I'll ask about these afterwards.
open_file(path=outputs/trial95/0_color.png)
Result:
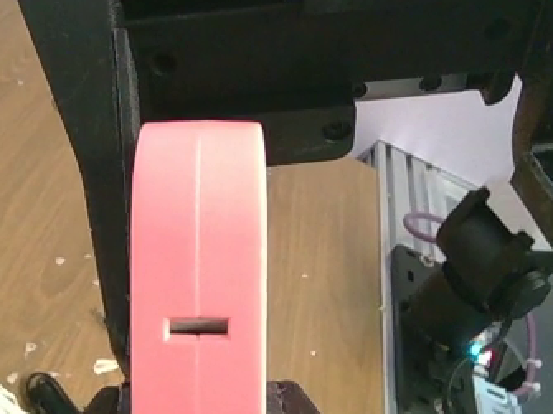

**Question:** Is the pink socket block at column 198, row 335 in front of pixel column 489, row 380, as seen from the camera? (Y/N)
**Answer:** Y

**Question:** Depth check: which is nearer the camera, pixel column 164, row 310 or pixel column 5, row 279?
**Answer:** Pixel column 164, row 310

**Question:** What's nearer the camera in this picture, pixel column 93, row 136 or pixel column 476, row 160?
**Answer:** Pixel column 93, row 136

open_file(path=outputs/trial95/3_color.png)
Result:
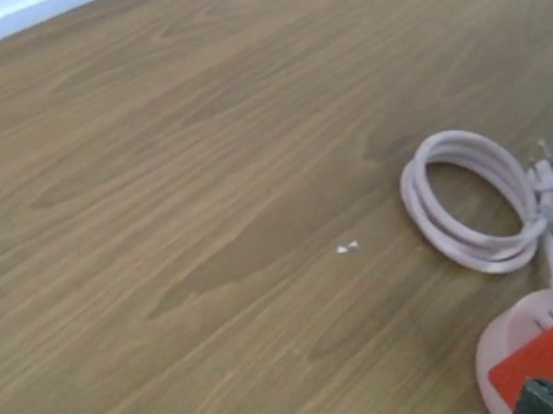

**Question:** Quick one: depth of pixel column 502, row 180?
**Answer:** Approx. 46.6 centimetres

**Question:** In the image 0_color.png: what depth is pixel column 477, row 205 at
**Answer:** Approx. 52.1 centimetres

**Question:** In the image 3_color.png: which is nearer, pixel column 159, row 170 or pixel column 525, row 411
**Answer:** Pixel column 525, row 411

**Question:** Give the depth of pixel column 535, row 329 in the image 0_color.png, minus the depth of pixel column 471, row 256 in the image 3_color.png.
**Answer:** 26.6 centimetres

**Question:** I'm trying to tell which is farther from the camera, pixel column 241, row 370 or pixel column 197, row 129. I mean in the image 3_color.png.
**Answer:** Pixel column 197, row 129

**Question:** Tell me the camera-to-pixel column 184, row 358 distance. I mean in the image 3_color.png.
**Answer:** Approx. 32.5 centimetres

